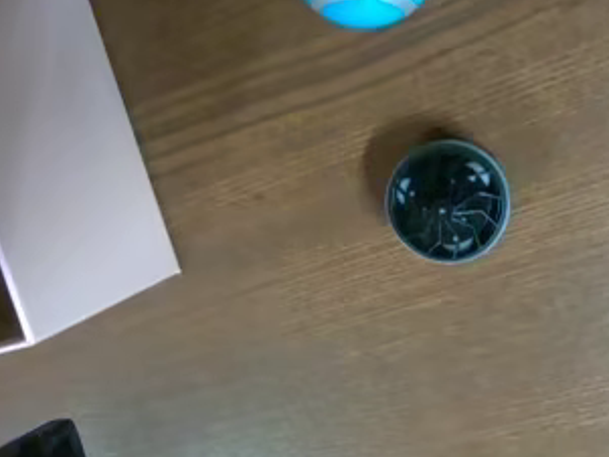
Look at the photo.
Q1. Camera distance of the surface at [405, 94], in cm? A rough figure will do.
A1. 29 centimeters.

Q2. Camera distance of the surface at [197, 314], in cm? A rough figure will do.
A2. 35 centimeters.

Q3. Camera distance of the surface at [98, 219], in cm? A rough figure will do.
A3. 30 centimeters.

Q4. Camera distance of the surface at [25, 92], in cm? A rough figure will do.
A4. 28 centimeters.

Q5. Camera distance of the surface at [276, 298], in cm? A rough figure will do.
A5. 33 centimeters.

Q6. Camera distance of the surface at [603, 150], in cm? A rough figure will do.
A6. 26 centimeters.

